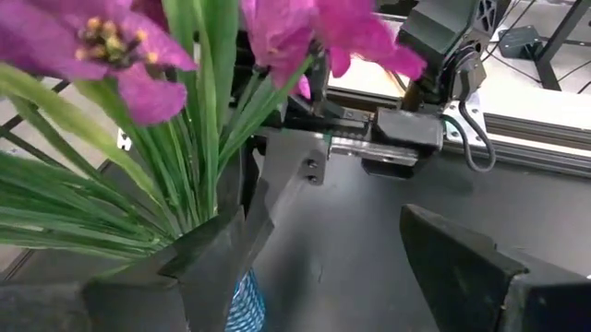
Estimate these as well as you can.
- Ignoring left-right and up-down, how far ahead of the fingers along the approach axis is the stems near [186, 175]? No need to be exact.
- About 2 cm.
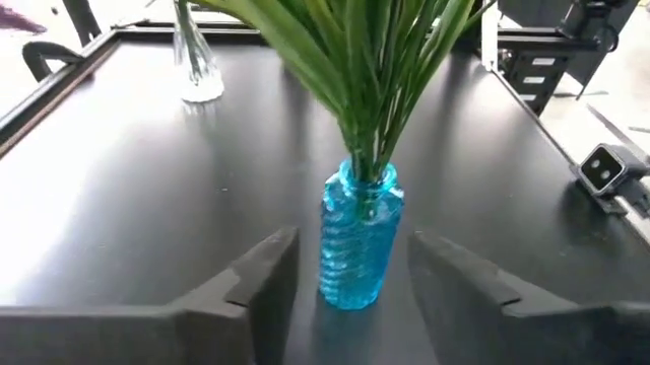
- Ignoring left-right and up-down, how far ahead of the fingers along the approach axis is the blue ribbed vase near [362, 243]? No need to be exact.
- About 9 cm.
